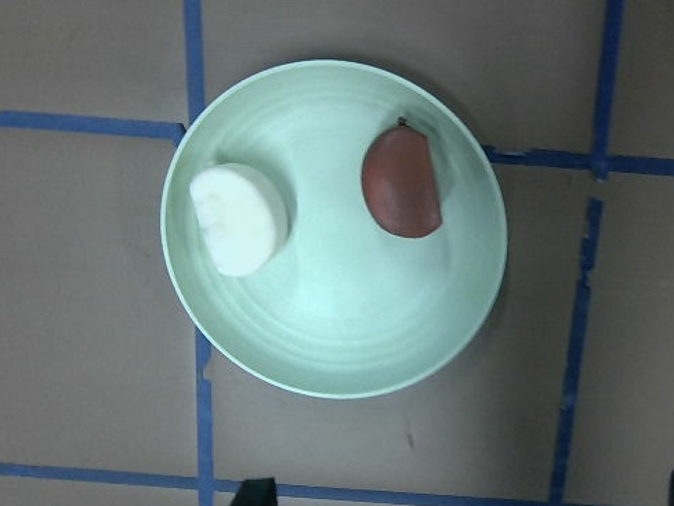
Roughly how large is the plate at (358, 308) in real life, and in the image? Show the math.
Physical span ≈ 20.0 cm
Edge pixels: (210, 106), (456, 352)
Span in the image = sqrt((456 - 210)^2 + (352 - 106)^2) = 348 px
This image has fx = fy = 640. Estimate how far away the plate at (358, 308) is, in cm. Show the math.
Depth = focal length * physical span / span in the image = 640 * 20.0 / 348 = 36.8 cm
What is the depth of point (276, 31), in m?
0.36
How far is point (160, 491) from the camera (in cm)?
44.5
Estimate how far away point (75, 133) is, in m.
0.38
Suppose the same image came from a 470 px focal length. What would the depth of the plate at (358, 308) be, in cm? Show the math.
Depth = focal length * physical span / span in the image = 470 * 20.0 / 348 = 27.0 cm
